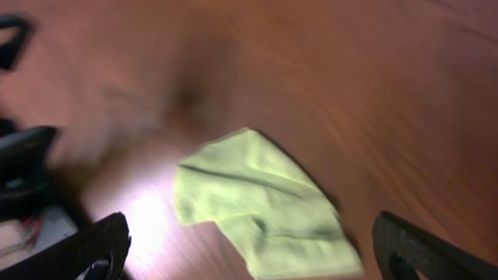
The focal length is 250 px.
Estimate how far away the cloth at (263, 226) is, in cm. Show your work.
Real span ≈ 15.1 cm
Edges: (242, 255), (304, 173)
Span in the image = √((304 − 242)² + (255 − 173)²) = 103 px
Distance = focal length × real span ÷ span in the image = 250 × 15.1 ÷ 103 = 36.7 cm
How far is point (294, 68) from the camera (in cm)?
40.9
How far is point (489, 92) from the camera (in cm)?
38.2
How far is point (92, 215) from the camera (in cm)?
40.9
